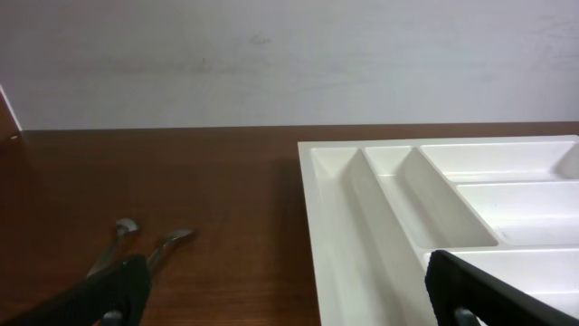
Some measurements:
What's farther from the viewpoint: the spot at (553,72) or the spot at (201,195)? The spot at (553,72) is deeper.
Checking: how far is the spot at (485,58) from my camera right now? About 56.7 cm from the camera.
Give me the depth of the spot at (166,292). Roughly 28.0 cm.
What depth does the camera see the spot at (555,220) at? Roughly 36.1 cm.
